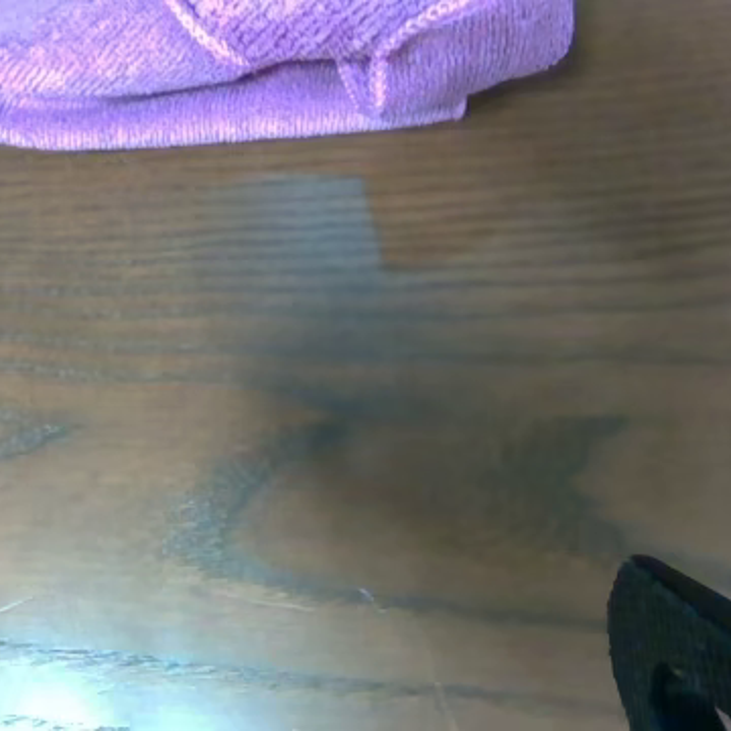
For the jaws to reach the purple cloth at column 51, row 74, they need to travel 7.0 cm to the left, 6.8 cm up and 13.8 cm forward.
